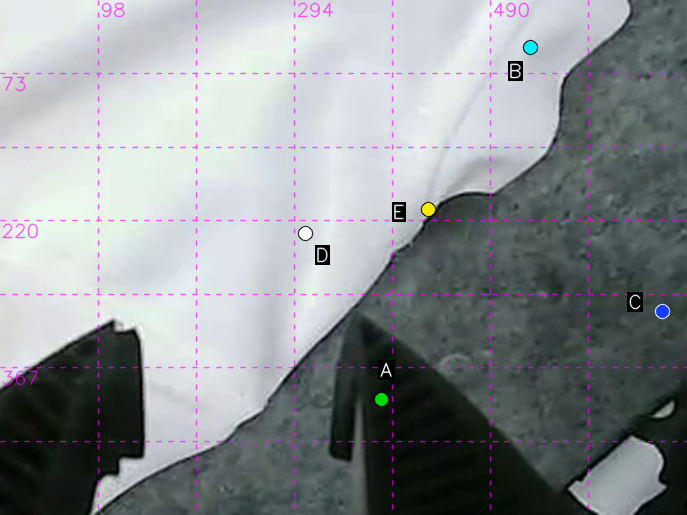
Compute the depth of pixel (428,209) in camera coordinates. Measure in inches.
Approx. 9.0 inches

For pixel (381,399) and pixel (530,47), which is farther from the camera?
Pixel (530,47)

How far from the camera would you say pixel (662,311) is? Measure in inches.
Approx. 9.8 inches

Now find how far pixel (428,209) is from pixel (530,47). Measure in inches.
Approx. 1.6 inches

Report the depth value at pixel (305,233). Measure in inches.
Approx. 8.8 inches

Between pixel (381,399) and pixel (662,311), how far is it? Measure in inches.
Approx. 5.9 inches

